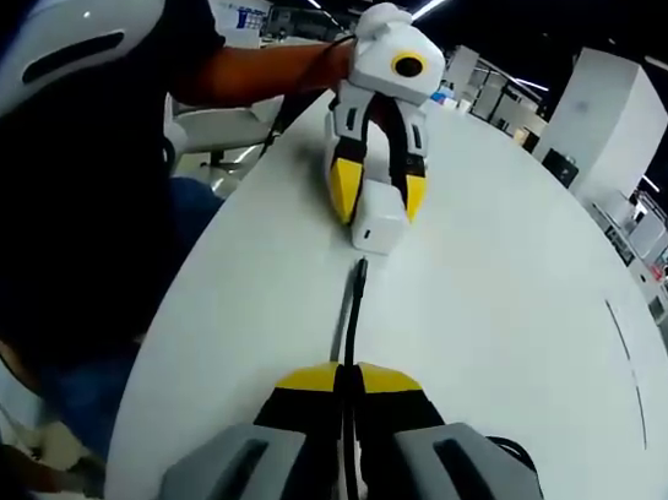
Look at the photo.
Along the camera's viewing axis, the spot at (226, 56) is 250 mm out.
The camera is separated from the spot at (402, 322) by 158 mm.
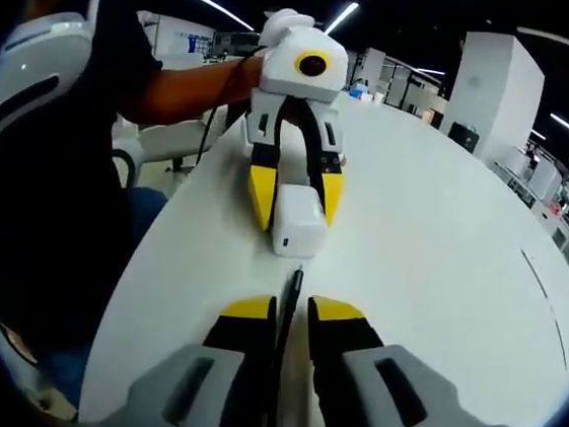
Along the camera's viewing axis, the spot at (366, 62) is 4967 mm out.
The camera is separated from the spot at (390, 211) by 241 mm.
